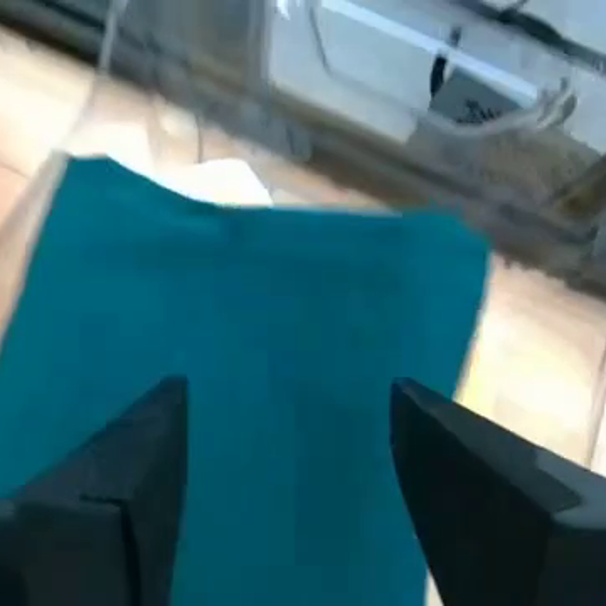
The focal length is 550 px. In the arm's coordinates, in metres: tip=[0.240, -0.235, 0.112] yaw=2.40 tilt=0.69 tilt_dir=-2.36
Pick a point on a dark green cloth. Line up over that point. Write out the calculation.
Dark green cloth: pixel (241, 371)
Where the gripper would land: (268, 430)
Offset right in the picture ≈ -0.008 m
Offset up in the picture ≈ 0.019 m
Picture right, in the arm's axes = (cos(yaw), sin(yaw)) = (cos(2.40), sin(2.40)) = (-0.737, 0.675)
Picture up, in the arm's axes = (-sin(yaw), cos(yaw)) = (-0.675, -0.737)
Move = offset right × picture right + offset up × picture up = -0.008 × (-0.737, 0.675) + 0.019 × (-0.675, -0.737) = (-0.007, -0.019) m
New position = tip + move = (0.240, -0.235) + (-0.007, -0.019) = (0.233, -0.254) m
Length of the move = √((-0.007)² + (-0.019)²) = 0.02025 m
Lined up before moving (within 0.02 m)? 0.02025 ≥ 0.02, so no
